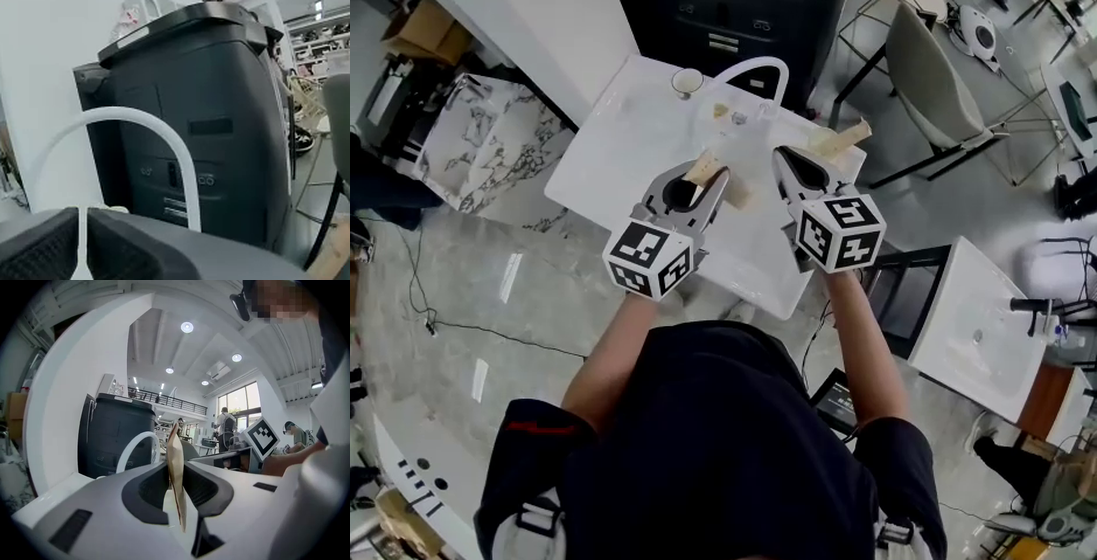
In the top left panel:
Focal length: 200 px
[request] Could you estimate how far pixel (107, 54) is from the camera?
[reply] That's 60.3 cm.
[request] Checking: how far is pixel (170, 121) from my camera right now?
[reply] About 63.1 cm.
[request] Say the depth of pixel (74, 100).
[reply] 58.5 cm.
[request] How much distance separates the camera from pixel (174, 92)?
[reply] 59.5 cm or so.
[request] Pixel (164, 88) further away than pixel (205, 44)? Answer yes or no.
[reply] yes
